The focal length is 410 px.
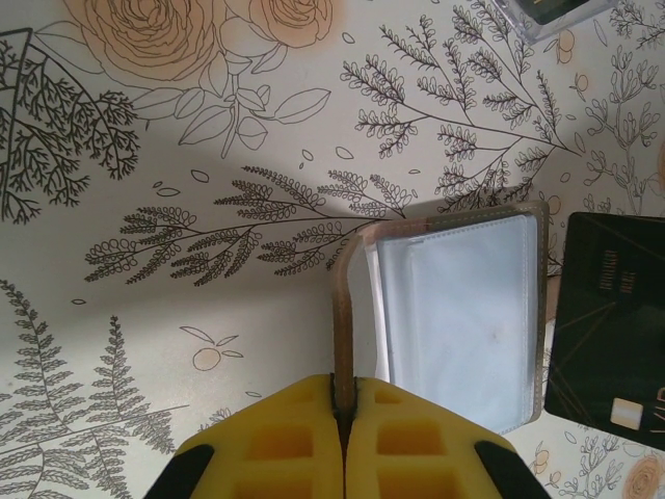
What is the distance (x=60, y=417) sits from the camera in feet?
0.38

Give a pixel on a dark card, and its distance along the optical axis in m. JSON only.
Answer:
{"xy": [608, 312], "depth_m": 0.148}

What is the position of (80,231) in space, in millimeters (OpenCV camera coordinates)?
(-70, -5, 111)

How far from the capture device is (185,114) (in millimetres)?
116

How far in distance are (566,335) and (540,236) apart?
0.135 feet

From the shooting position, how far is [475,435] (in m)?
0.06

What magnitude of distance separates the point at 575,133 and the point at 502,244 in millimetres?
71

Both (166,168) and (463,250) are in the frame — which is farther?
(463,250)

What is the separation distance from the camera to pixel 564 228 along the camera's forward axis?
189 millimetres

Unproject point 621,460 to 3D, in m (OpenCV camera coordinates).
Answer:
(0.173, 0.127, 0.243)

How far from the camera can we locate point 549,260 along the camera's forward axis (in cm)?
18.8

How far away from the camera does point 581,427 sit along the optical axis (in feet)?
0.72

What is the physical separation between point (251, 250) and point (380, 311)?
0.05 metres

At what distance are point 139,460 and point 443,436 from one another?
0.11 meters

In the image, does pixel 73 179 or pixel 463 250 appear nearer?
pixel 73 179

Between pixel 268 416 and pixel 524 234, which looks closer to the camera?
pixel 268 416

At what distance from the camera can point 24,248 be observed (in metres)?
0.11

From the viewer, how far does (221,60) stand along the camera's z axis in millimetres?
118
